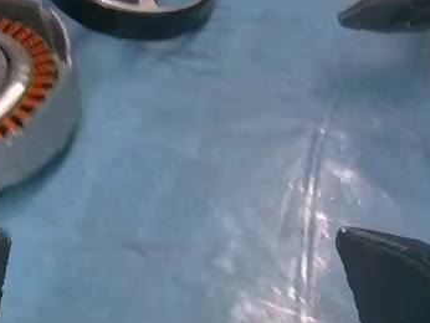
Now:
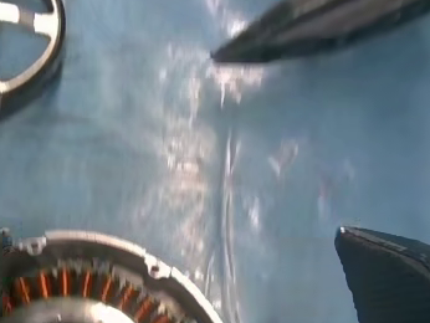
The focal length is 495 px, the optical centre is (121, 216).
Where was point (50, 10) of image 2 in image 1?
out of view
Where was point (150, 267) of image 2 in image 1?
moved
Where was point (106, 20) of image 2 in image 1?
out of view
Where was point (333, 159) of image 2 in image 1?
out of view
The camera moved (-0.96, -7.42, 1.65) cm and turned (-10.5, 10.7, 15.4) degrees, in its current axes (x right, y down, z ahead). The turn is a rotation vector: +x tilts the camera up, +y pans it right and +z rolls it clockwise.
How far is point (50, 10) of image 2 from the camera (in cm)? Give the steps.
Match in image 1: out of view, so can't triangulate
Depth ≈ 18.3 cm
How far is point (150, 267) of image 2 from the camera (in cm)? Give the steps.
Match in image 1: it moved, so can't triangulate
Depth ≈ 13.6 cm
